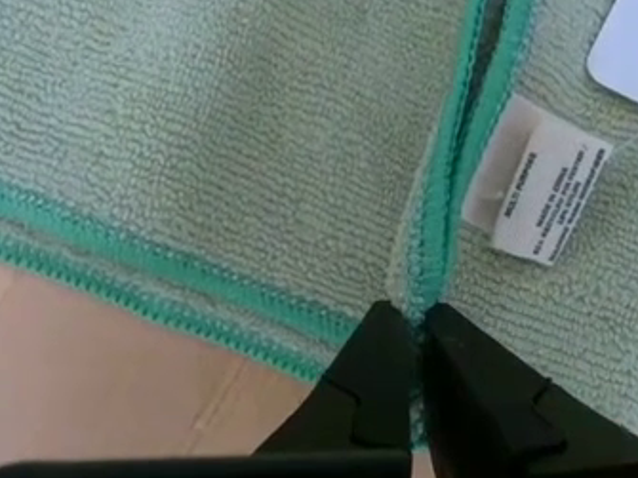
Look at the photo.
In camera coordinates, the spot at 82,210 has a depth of 12.9 cm.
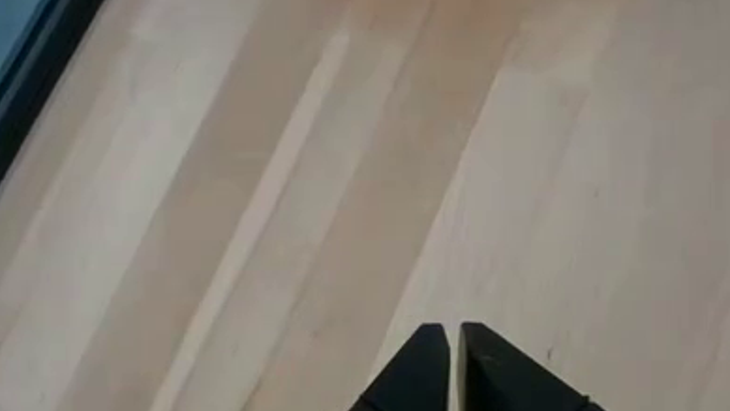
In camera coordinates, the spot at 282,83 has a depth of 34.2 cm.
